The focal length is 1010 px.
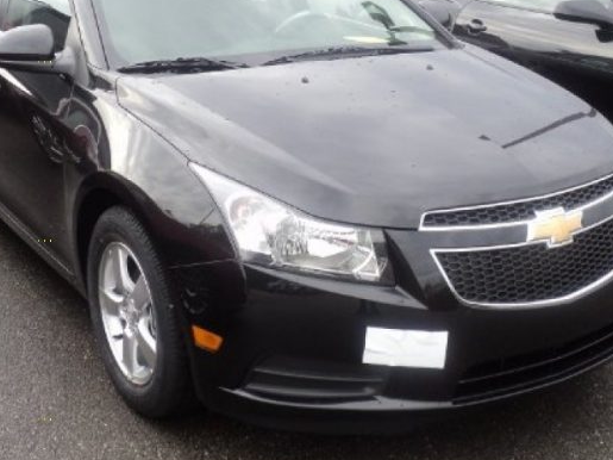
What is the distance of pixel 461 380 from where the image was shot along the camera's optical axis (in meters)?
2.98

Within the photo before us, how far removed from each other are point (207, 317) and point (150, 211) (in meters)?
0.41

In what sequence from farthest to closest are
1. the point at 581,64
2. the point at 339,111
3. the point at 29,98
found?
1. the point at 581,64
2. the point at 29,98
3. the point at 339,111

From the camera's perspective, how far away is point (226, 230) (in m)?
2.97

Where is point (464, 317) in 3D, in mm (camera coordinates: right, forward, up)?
(451, 2906, -248)

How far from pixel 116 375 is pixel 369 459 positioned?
0.94 m

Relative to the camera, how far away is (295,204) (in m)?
2.94

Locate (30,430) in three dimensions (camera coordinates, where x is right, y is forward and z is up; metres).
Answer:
(-0.94, 3.44, -0.68)

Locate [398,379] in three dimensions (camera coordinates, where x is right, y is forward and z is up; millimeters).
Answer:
(263, 2933, -428)

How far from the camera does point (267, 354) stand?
2945 millimetres

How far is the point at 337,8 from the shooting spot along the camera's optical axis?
4.43 m

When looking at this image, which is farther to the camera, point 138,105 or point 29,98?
point 29,98

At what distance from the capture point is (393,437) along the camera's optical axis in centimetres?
343

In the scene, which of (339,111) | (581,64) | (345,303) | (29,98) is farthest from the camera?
(581,64)

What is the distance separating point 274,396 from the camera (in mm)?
2977

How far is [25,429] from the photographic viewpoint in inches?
136

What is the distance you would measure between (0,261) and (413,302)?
2.82 meters

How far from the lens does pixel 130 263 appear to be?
3.48m

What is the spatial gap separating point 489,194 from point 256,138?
748mm

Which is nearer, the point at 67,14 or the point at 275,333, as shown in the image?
the point at 275,333

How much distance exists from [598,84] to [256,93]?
282 cm

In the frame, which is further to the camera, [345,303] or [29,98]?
[29,98]

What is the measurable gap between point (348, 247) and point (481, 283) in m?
0.40
